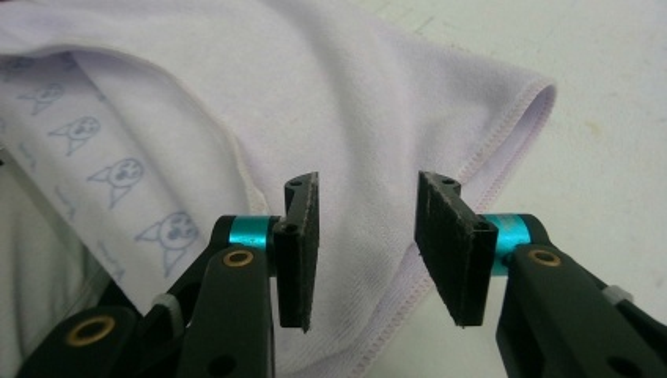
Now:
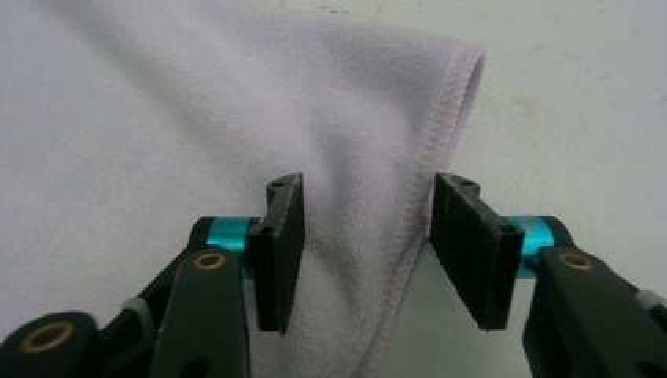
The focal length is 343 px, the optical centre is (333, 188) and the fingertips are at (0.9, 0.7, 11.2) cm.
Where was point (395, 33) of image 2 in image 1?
[490, 66]
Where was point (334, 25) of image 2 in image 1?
[452, 56]
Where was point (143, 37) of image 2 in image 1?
[346, 42]
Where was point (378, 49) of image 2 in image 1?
[476, 75]
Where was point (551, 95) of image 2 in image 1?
[615, 124]
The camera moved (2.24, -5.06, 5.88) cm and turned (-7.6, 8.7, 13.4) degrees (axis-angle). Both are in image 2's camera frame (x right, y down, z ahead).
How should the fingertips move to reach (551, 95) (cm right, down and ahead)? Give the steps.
Same point in image 1: (615, 124)
Lens distortion: small
Corrected for the turn = (615, 124) rotated by (7.6, -8.7, -13.4) degrees = (522, 30)
Parallax in y = 30 - 95 = -65 px
Pixels from centre = 30 - 188 = -158 px
Depth = (focal length * move down - pixels from centre * move ahead) / parallax = (343 * (-5.06) - (-158) * 5.88) / (-65) = (-1735.58 - (-929.04)) / (-65) = -806.54 / (-65) = 12.4 cm
Right of the camera = (x - centre x) * depth / focal length = (551 - 333) * 12.4 / 343 = 7.9 cm
Down from the camera = (y - centre y) * depth / focal length = (95 - 188) * 12.4 / 343 = -3.4 cm
From the fingertips = (right, down, depth) - fingertips = (7.9, -3.4, 12.4) - (0.9, 0.7, 11.2) = (7.0, -4.1, 1.2) cm
Would the fingertips close on that exact spot? no
